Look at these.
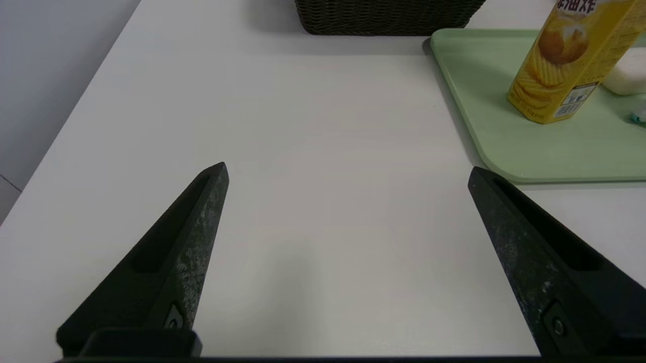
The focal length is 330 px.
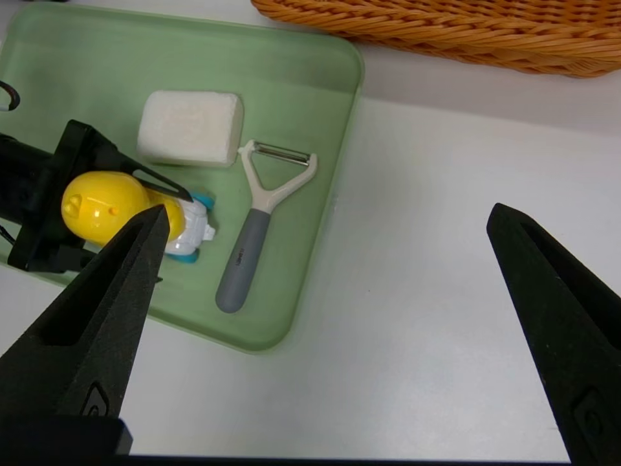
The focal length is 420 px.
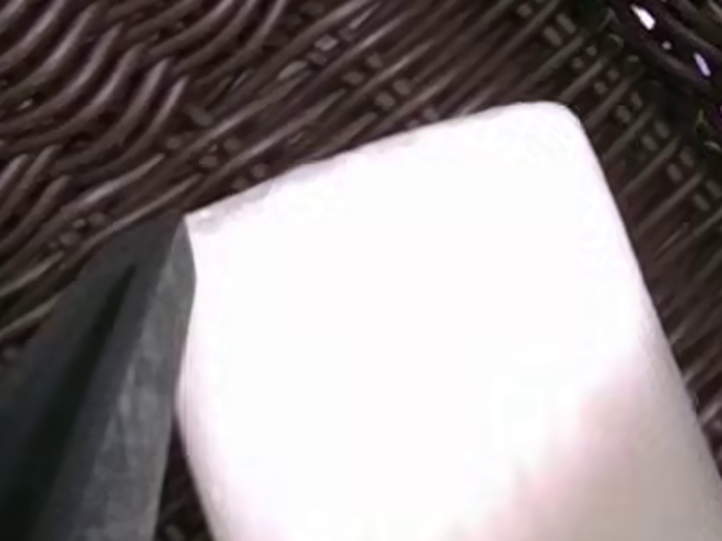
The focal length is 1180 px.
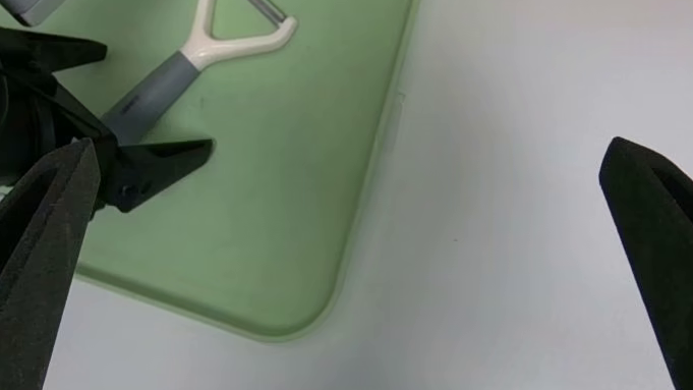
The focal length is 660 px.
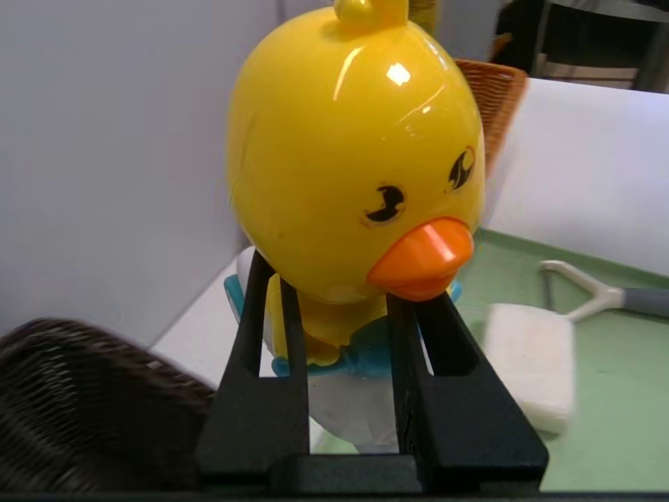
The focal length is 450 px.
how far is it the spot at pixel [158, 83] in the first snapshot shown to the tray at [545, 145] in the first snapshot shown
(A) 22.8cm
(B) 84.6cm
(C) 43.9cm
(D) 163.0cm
C
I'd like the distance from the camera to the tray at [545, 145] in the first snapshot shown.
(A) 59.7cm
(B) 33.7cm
B
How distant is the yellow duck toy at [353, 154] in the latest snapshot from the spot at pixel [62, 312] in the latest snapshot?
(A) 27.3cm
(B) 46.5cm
A
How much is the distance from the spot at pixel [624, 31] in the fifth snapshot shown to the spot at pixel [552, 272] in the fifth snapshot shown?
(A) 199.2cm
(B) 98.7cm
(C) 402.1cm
B
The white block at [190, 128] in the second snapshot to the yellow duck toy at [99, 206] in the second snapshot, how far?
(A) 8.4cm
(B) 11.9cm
B
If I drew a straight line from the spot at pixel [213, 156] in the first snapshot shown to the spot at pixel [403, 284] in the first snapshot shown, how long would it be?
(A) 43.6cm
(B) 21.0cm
B
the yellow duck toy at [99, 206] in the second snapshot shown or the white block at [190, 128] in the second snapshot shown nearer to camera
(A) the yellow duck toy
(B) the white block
A
